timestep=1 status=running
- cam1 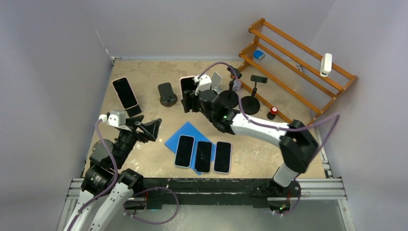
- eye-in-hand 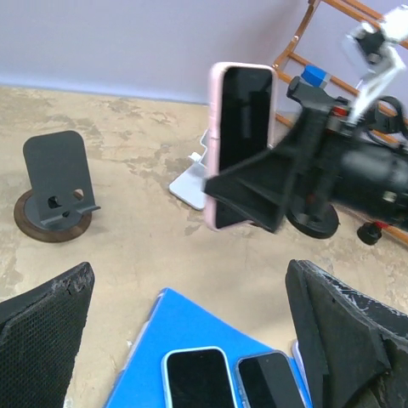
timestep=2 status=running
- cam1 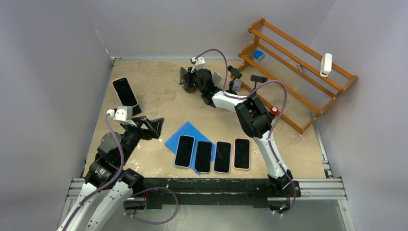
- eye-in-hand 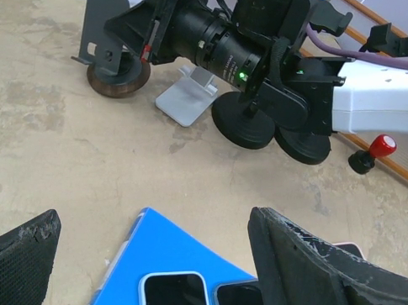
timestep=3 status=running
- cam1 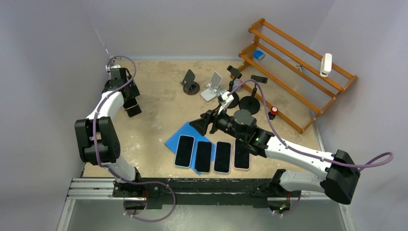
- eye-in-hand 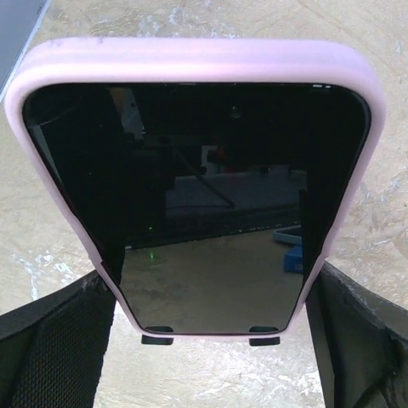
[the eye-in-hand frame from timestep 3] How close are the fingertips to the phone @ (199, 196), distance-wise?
6.3 centimetres
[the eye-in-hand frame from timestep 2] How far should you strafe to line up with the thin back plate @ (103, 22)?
Left by 9.1 centimetres
